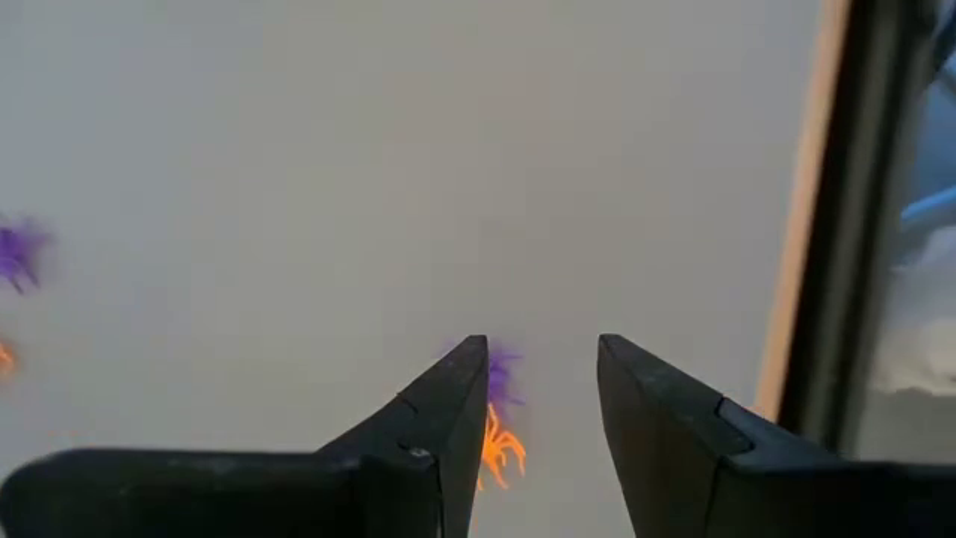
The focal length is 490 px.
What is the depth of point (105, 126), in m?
0.19
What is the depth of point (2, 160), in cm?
19.2
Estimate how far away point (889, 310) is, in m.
0.17
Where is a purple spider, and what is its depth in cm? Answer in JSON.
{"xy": [501, 372], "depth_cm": 18.4}
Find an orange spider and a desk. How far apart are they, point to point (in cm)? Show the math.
Orange spider: pixel (498, 447), depth ~ 18.7 cm
Desk: pixel (374, 178), depth ~ 18.1 cm
Gap across the image ~ 11.3 cm
Depth gap = 18.7 - 18.1 = 0.6 cm
Straight-line distance = sqrt(gap across the image**2 + depth gap**2) = sqrt(11.3**2 + 0.6**2) = 11.3 cm
